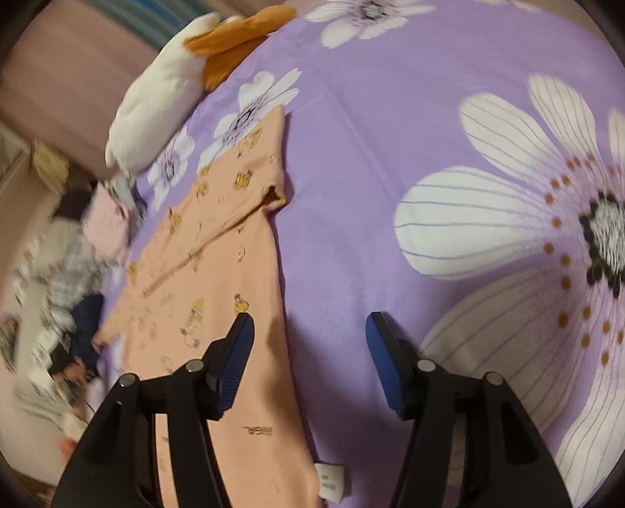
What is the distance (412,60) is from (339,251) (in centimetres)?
21.9

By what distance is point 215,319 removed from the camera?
18.0cm

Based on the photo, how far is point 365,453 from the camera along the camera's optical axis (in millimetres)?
84

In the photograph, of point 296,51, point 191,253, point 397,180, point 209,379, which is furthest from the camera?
point 296,51

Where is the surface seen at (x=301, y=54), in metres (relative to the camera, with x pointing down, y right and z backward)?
(-0.377, -0.020, -0.347)

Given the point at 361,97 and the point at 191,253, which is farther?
the point at 191,253

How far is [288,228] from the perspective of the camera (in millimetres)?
176

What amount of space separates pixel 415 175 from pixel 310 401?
13.9cm

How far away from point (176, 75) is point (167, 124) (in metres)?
0.132

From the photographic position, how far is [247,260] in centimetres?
18.1

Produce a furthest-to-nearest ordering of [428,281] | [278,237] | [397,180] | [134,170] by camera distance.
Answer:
[134,170] → [278,237] → [397,180] → [428,281]

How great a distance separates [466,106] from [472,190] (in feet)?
0.252

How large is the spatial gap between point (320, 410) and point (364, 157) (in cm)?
16.1

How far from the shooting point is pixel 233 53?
0.389 m

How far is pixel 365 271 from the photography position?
127 mm

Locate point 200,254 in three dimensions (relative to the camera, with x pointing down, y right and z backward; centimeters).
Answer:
(0.1, -12.0, -24.1)

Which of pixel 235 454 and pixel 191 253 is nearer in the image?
pixel 235 454

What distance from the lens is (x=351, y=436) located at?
0.092m

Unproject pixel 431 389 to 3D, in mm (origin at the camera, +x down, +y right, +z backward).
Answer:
(42, 37, -61)

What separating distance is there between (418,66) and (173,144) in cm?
58.0

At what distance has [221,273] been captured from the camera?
19.8cm

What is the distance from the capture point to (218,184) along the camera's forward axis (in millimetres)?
286

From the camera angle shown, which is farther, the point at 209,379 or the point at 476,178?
the point at 476,178
